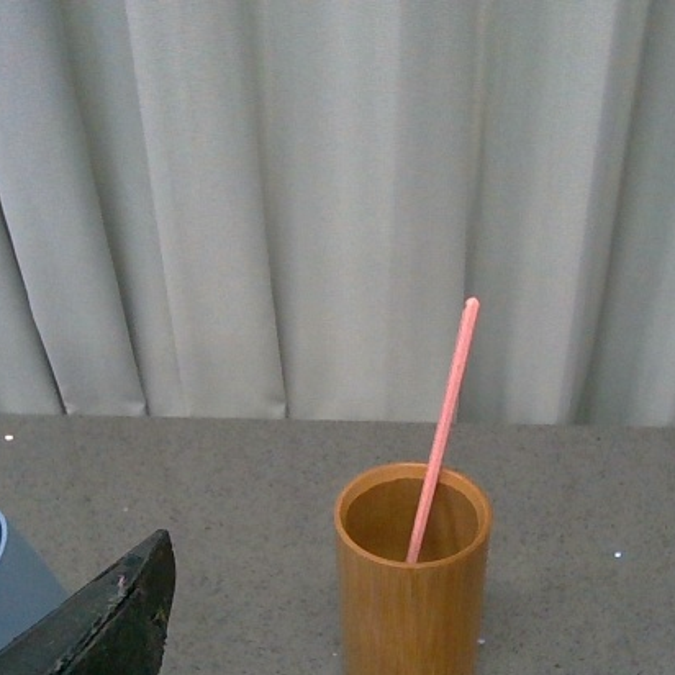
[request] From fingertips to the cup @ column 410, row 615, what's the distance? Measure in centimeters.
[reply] 23.8cm from the fingertips.
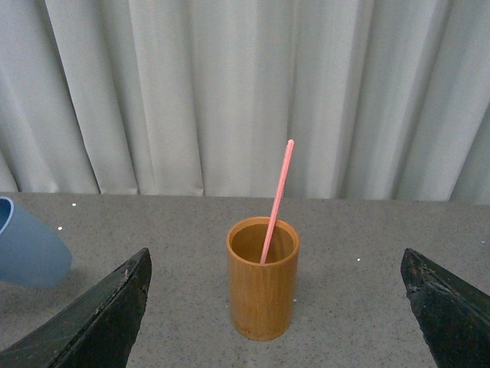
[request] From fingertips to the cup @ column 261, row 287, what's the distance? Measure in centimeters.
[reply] 23.8cm from the fingertips.
